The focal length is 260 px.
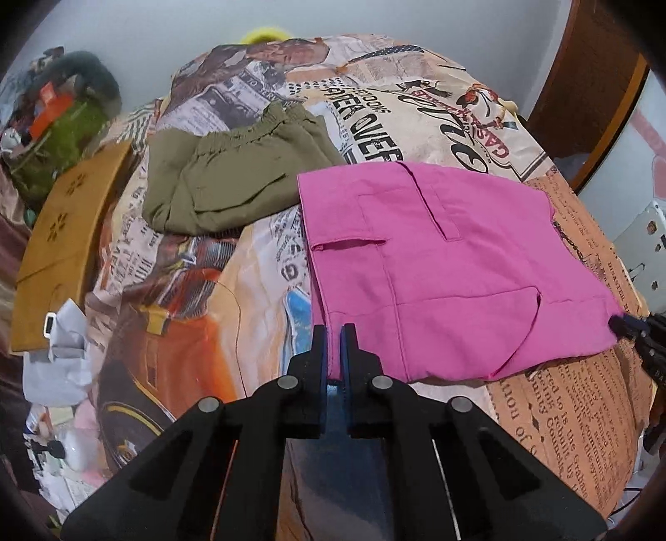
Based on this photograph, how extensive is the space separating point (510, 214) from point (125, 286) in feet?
1.28

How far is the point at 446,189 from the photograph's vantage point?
0.652 feet

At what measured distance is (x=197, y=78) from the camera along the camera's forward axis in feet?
1.33

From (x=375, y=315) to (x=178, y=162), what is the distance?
33.4cm

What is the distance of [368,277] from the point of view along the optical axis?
5.68 inches

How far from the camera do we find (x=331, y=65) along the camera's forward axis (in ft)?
1.48

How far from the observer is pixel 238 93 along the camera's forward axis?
0.41 metres

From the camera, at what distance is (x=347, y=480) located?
94 millimetres

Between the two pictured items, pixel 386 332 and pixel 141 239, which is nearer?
pixel 386 332

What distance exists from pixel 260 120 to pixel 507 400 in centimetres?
42.2

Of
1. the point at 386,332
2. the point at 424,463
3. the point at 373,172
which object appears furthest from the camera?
the point at 373,172

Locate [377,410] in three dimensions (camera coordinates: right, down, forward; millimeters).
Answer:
(14, 44, 70)

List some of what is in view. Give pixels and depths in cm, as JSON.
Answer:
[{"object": "bed", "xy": [187, 300], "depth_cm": 23.0}, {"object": "pink pants", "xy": [450, 266], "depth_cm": 14.8}]

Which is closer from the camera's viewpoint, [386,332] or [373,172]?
[386,332]

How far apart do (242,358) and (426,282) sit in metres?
0.13

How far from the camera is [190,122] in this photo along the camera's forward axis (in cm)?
36.4

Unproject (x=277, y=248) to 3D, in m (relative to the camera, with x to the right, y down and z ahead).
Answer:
(-0.051, -0.018, 0.229)

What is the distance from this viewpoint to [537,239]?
0.19m
